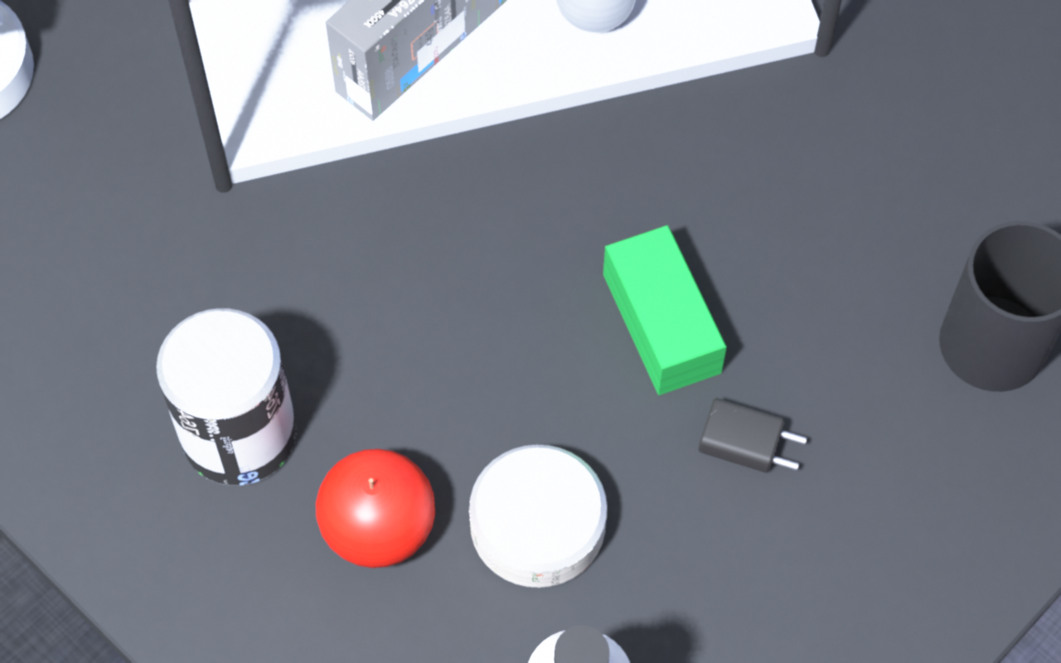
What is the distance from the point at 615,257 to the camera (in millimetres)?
1362

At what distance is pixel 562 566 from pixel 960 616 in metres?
0.250

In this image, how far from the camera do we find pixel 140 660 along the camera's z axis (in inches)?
50.35

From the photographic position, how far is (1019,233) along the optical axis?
1315 mm

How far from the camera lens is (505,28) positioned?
147.2 cm

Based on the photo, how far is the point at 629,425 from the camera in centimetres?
135.2

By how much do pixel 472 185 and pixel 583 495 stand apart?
10.14 inches

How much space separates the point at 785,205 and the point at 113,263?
1.503 ft

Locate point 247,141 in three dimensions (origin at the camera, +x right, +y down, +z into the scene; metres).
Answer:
(-0.194, -0.130, 1.429)

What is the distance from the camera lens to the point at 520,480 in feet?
4.253

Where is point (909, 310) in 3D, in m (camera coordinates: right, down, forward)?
(0.253, -0.014, 1.391)

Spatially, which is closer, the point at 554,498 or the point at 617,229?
the point at 554,498

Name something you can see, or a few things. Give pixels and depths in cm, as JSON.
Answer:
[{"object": "plug", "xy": [744, 436], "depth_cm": 132.6}]

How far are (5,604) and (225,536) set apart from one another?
74.2 cm

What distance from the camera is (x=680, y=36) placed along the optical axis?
147.0cm

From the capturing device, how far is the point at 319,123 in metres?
1.436

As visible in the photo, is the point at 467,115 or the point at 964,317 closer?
the point at 964,317
